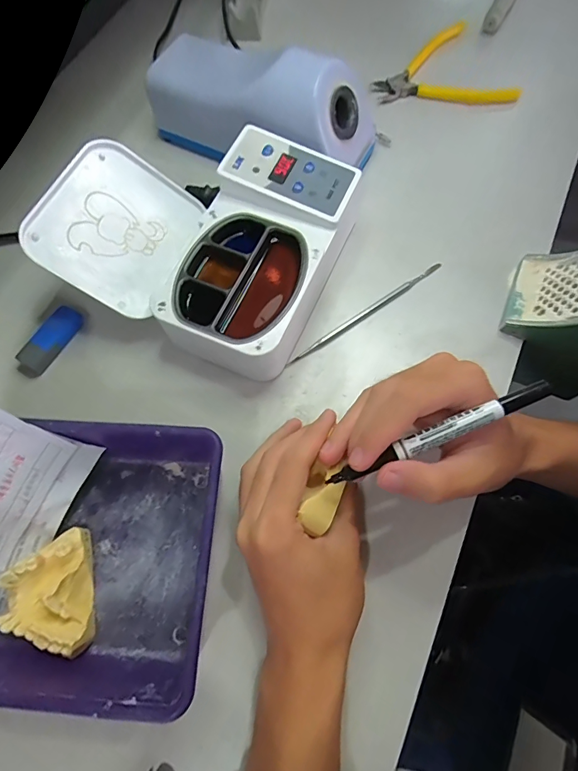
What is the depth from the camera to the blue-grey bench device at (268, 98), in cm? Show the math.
Edge pixels: (147, 94), (374, 120)
True size across the line of sight ≈ 21.5 cm
Size in the image = √((374 - 147)² + (120 - 94)²) = 228 px
Focal length ≈ 410 px
Depth = focal length × true size / size in the image = 410 × 21.5 / 228 = 38.7 cm
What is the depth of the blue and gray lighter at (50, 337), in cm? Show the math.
Edge pixels: (76, 309), (22, 373)
True size across the line of sight ≈ 7.3 cm
Size in the image = √((76 - 22)² + (373 - 309)²) = 84 px
Depth = focal length × true size / size in the image = 410 × 7.3 / 84 = 35.6 cm
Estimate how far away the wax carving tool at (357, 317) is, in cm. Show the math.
Edge pixels: (286, 366), (441, 263)
True size across the line of sight ≈ 16.3 cm
Size in the image = √((441 - 286)² + (366 - 263)²) = 186 px
Depth = focal length × true size / size in the image = 410 × 16.3 / 186 = 35.9 cm
